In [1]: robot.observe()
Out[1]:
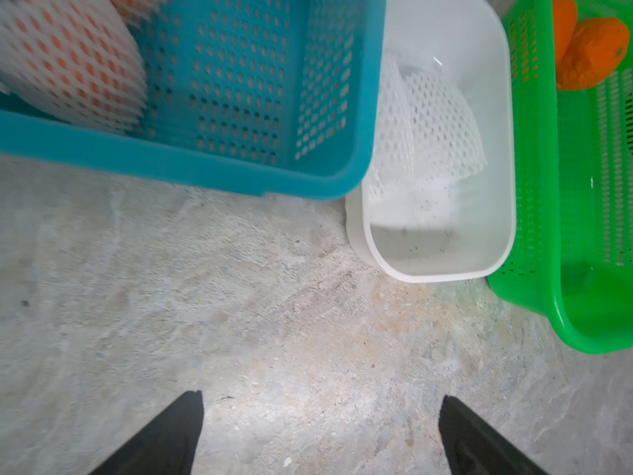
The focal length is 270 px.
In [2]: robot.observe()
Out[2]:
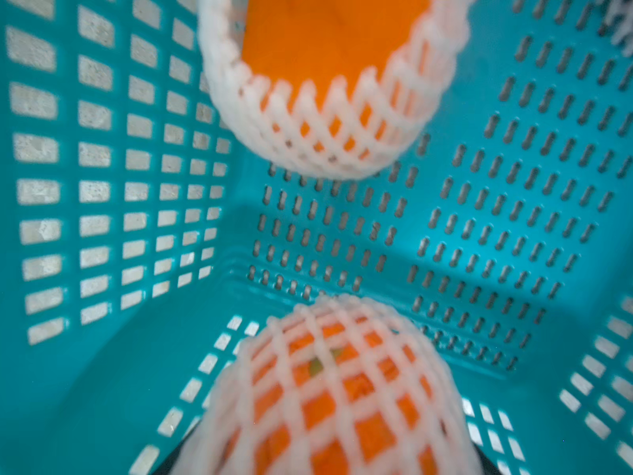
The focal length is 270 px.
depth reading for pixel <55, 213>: 8.0 centimetres
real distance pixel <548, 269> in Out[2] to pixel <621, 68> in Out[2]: 8.4 centimetres
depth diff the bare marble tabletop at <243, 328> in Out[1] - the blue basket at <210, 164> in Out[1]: 9.8 centimetres
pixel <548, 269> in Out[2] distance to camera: 13.1 centimetres
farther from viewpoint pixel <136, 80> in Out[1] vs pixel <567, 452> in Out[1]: pixel <567, 452> in Out[1]
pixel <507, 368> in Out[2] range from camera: 14.8 centimetres
